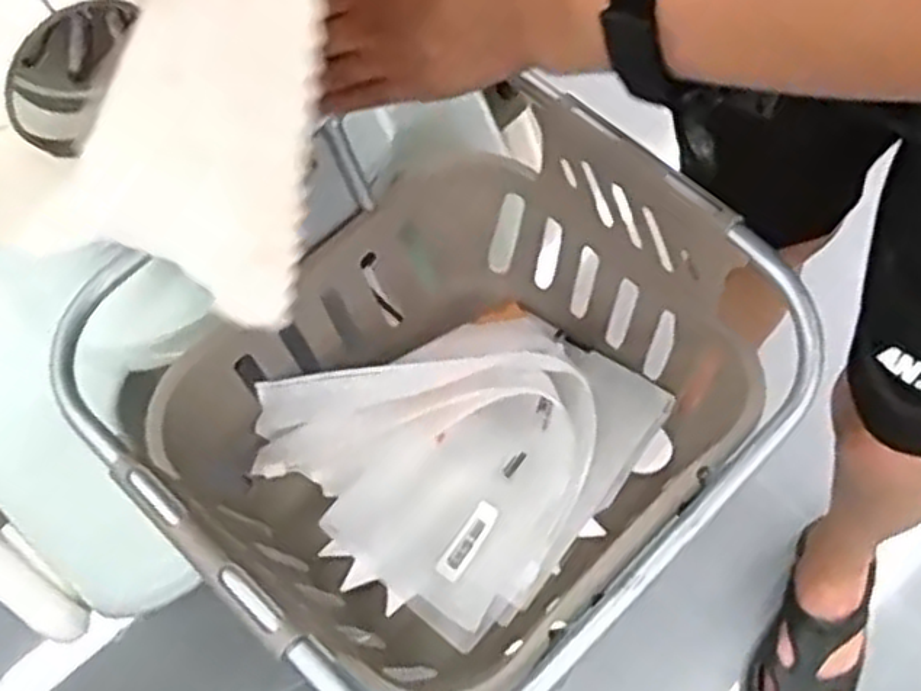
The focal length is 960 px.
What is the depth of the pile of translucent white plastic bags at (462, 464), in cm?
56.8
